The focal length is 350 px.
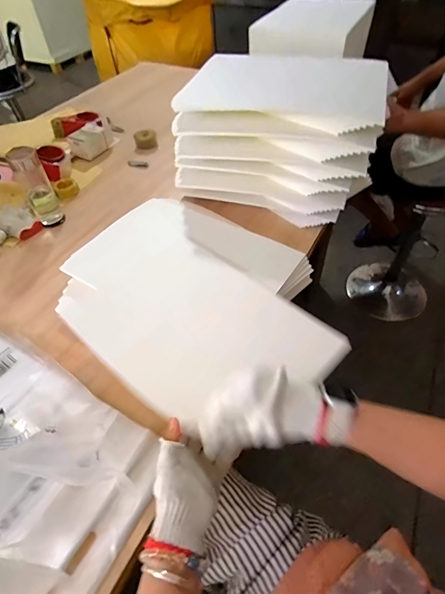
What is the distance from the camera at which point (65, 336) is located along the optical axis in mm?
672

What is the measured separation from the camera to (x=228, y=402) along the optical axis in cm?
38.7

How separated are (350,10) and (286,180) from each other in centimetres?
103.0

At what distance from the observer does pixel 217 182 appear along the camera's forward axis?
2.912ft

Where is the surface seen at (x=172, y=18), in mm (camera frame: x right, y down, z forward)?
(-296, -1646, 2056)

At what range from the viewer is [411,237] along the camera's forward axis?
1675mm

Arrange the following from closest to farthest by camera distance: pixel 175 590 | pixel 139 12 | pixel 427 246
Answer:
pixel 175 590, pixel 427 246, pixel 139 12

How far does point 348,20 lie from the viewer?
4.447ft

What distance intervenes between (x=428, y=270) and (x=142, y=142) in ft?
5.021

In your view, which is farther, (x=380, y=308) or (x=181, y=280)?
(x=380, y=308)

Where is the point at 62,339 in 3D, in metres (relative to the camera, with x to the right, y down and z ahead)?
(-0.308, 0.081, 0.667)

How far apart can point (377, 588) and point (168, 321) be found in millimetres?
466

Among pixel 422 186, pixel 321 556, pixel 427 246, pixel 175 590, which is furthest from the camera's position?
pixel 427 246

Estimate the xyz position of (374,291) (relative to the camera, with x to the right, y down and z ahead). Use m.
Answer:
(0.781, -0.028, 1.777)

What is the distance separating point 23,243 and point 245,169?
1.939 ft

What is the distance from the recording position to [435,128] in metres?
0.939

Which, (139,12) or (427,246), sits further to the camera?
(139,12)

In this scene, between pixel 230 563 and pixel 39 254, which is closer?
pixel 230 563

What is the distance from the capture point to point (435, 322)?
5.604 feet

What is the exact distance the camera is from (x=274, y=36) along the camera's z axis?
3.774 ft

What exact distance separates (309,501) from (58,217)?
1.228 m

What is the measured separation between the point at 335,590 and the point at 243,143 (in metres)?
0.791

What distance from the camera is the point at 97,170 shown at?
118.0 cm
